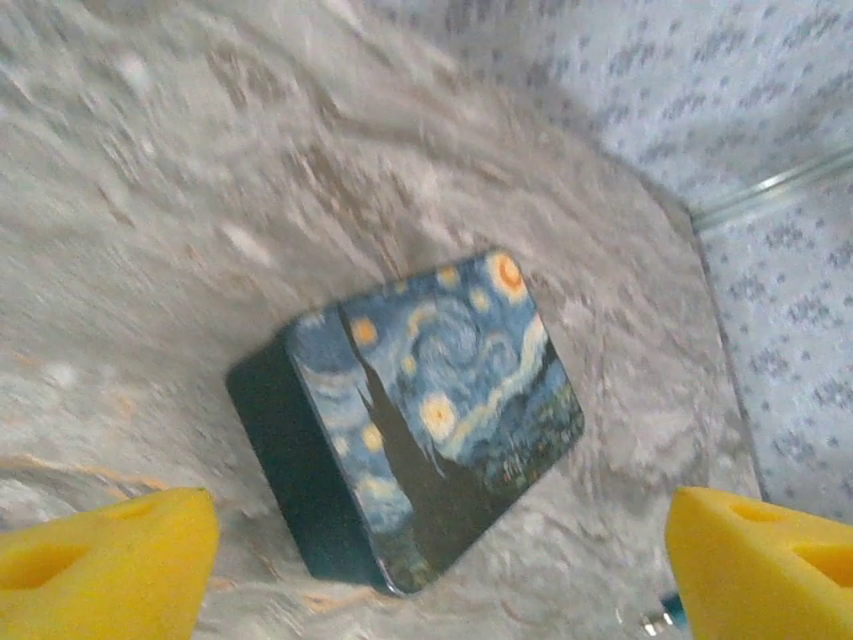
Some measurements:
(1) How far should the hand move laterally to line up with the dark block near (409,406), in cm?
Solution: Left: 1.4 cm.
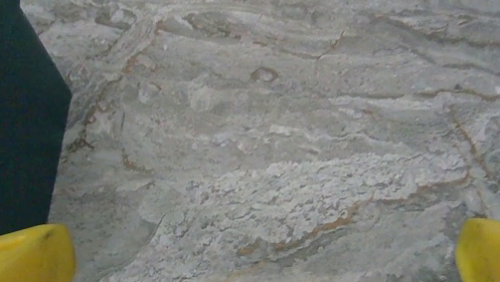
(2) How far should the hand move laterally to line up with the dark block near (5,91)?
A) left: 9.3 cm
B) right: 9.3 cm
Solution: A)
